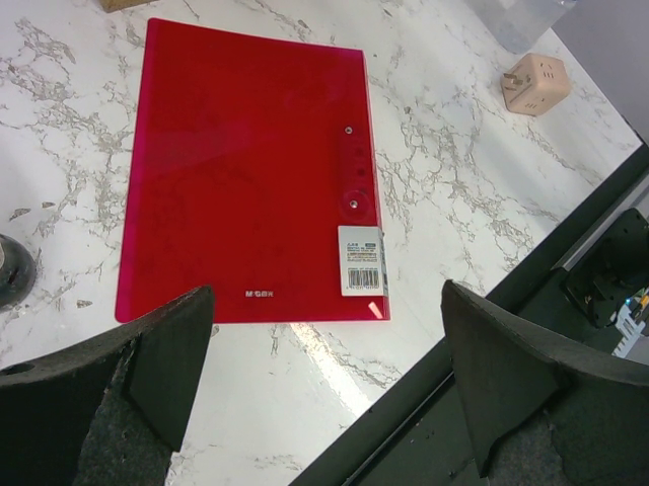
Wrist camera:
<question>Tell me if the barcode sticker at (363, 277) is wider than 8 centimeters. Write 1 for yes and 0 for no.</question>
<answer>0</answer>
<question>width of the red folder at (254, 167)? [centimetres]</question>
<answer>about 23.9 centimeters</answer>
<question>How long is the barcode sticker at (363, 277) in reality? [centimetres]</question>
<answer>about 6.9 centimeters</answer>
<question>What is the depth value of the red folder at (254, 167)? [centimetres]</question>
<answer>about 39.3 centimeters</answer>
